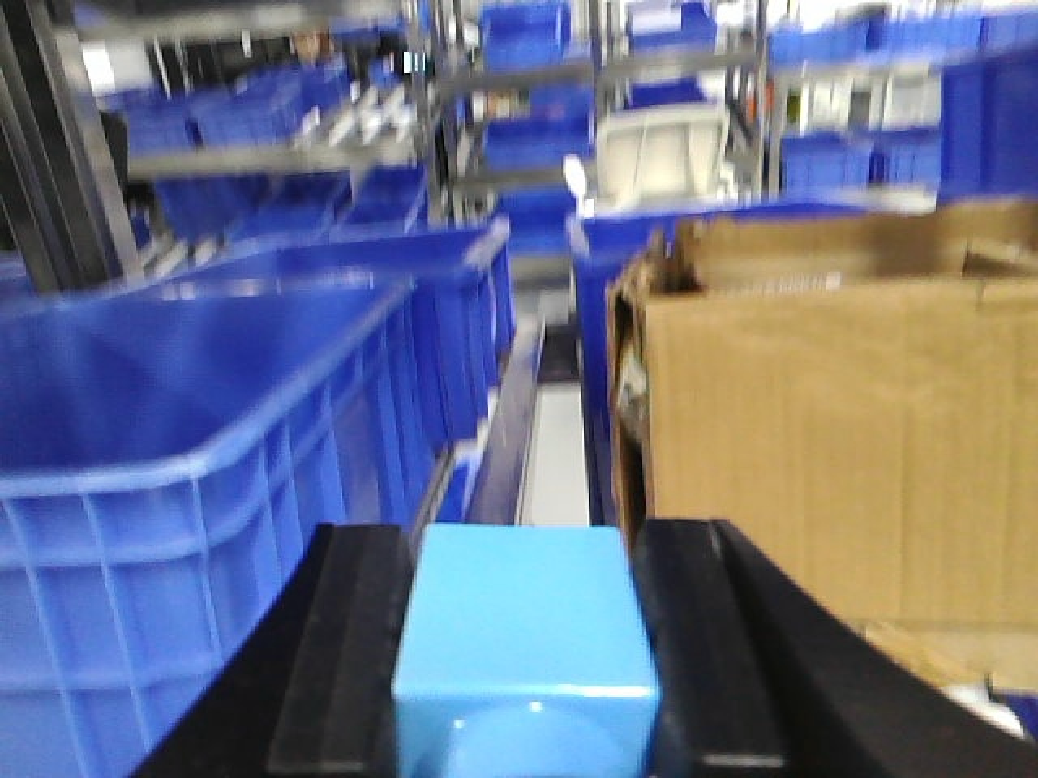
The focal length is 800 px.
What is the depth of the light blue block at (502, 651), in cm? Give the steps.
True span ≈ 2.7 cm
Edge pixels: (401, 651), (649, 651)
Span in pixels = 649 - 401 = 248 px
Distance = focal length * true span / span in pixels = 800 * 2.7 / 248 = 8.7 cm
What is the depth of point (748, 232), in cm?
58.7
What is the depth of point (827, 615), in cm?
8.6
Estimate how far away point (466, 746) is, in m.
0.082
